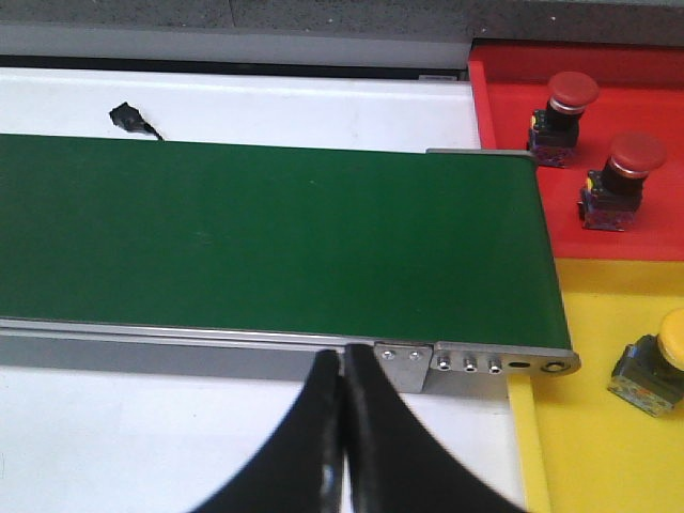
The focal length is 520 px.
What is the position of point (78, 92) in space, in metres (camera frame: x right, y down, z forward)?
(-0.261, -0.152, 0.533)

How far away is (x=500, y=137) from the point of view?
0.490 m

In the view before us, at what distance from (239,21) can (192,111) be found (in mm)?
95

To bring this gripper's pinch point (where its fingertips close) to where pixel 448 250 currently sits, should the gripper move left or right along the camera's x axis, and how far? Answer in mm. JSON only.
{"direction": "right", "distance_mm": 66}

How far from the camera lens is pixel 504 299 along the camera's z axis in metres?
0.309

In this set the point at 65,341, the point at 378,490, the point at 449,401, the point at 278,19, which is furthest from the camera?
the point at 278,19

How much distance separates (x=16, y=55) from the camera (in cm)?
55.1

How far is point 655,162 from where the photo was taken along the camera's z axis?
36.4 cm

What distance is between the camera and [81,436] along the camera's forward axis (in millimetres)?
333

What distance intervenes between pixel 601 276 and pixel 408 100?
0.248 metres

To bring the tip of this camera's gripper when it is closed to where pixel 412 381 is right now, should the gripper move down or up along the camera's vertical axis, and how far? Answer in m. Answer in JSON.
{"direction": "down", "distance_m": 0.054}

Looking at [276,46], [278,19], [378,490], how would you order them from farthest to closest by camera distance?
[276,46] > [278,19] > [378,490]

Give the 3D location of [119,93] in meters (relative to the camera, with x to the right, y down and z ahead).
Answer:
(-0.220, -0.151, 0.531)

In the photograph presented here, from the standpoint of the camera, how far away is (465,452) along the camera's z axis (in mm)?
326

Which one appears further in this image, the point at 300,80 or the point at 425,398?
the point at 300,80

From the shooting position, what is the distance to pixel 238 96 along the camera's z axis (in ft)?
1.730

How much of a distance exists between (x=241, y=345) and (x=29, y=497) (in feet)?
0.513

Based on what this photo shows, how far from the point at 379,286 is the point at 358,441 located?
234 mm

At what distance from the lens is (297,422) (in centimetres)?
8.4

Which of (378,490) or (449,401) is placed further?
(449,401)

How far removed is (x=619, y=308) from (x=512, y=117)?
211 millimetres

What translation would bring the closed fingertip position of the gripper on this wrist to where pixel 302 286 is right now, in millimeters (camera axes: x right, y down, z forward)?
(-24, -6, 198)

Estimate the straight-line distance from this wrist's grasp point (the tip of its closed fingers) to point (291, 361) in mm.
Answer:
211

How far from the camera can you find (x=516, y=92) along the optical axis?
52.5cm

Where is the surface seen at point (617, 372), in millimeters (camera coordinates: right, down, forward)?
(174, 80, 332)

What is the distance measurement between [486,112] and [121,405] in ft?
1.214

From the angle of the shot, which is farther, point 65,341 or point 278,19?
point 278,19
